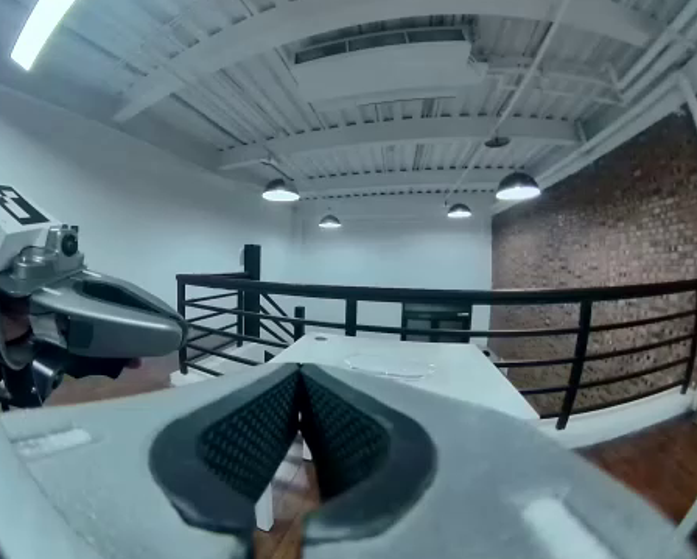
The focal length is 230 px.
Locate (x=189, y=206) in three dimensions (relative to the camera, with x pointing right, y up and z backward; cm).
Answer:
(-244.6, 110.1, -297.7)

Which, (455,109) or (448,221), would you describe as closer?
(455,109)

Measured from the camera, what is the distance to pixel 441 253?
5.910 metres

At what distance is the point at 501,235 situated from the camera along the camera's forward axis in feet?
18.206

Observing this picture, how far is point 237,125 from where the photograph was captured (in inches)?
104.59

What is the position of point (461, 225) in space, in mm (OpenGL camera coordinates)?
(2939, 1329, -5849)

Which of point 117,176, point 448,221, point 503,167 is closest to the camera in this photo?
point 117,176

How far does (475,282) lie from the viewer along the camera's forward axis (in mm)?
5902

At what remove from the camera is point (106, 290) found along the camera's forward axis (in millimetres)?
124

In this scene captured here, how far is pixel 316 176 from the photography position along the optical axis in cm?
498.9

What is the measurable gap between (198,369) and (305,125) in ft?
10.825

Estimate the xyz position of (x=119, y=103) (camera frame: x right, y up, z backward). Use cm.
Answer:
(-255.6, 198.0, -142.1)

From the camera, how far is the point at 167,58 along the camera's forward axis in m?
1.218

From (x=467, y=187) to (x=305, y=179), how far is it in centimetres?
397.6

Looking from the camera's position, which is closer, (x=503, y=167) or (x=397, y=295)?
(x=397, y=295)

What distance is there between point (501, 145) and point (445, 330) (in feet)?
7.881

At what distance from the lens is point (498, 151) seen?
362.6cm

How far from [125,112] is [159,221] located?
59.50 inches

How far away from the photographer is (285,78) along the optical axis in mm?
1888

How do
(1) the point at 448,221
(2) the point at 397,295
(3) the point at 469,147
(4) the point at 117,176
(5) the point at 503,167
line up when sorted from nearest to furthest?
(2) the point at 397,295, (4) the point at 117,176, (3) the point at 469,147, (5) the point at 503,167, (1) the point at 448,221

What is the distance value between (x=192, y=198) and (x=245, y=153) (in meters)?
1.159

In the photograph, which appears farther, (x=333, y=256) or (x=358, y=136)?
(x=333, y=256)

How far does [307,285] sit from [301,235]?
5042mm
